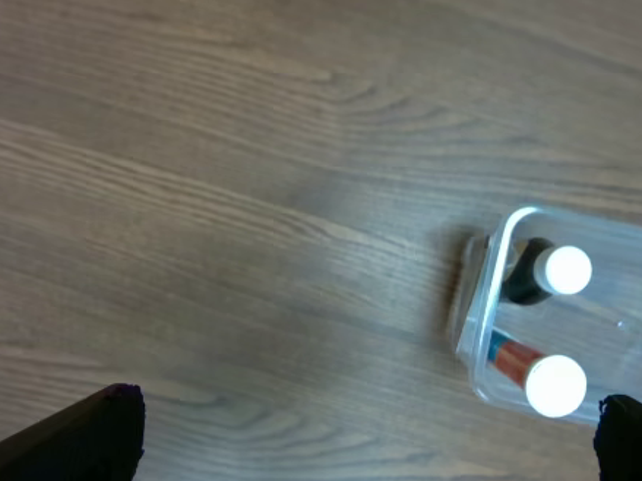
- depth offset the point at column 470, row 266 relative to the point at column 484, row 303: 89 mm.
- point-to-point distance the point at column 259, row 209–the point at column 193, row 372: 138 mm.
- distance the point at column 313, row 160 to the point at column 484, row 303: 181 mm.
- direct distance the point at column 13, row 104–the point at column 616, row 163: 501 mm.
- distance from camera to the point at column 13, row 104: 397 mm.
